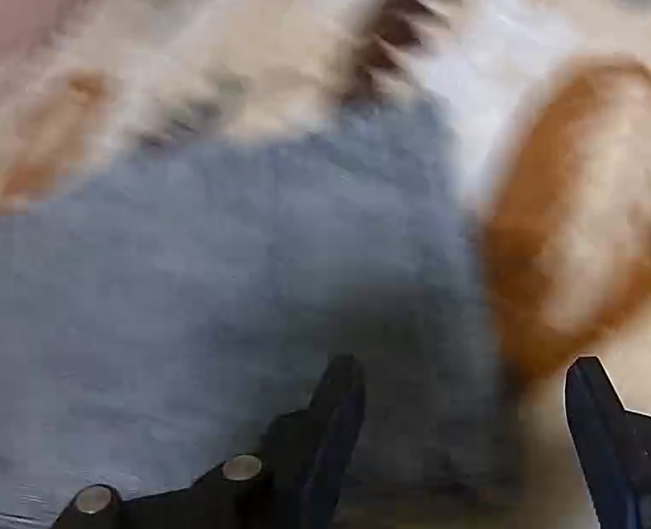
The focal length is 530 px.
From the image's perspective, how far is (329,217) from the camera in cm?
20.1

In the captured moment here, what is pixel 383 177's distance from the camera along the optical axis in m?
0.197

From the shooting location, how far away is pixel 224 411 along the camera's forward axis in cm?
18.5

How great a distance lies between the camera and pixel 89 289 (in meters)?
0.242

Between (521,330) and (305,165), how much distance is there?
0.112m

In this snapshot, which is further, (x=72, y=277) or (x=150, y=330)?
(x=72, y=277)

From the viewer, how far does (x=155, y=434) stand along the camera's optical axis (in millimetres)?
192

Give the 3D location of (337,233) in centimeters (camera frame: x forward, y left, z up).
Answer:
(19.5, -0.4, 1.1)

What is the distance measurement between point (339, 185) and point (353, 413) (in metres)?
0.118

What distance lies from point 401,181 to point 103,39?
0.307 meters

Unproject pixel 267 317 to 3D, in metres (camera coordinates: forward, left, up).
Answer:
(0.194, 0.022, -0.019)

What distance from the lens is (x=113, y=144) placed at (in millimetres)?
288

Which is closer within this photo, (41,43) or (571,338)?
(571,338)

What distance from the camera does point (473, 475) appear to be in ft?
0.484

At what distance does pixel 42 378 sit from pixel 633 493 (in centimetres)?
26.0

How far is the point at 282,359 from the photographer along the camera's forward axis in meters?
0.185

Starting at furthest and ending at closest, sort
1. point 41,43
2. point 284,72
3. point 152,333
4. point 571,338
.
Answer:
point 41,43 → point 284,72 → point 152,333 → point 571,338

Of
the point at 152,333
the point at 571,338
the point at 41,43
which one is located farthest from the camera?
the point at 41,43

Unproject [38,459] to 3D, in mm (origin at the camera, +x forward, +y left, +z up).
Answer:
(218, 147, -95)

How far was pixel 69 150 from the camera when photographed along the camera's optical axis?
310 mm

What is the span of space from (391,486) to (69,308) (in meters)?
0.182

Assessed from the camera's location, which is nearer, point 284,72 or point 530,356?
point 530,356

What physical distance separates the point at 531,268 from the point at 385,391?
6.4 cm
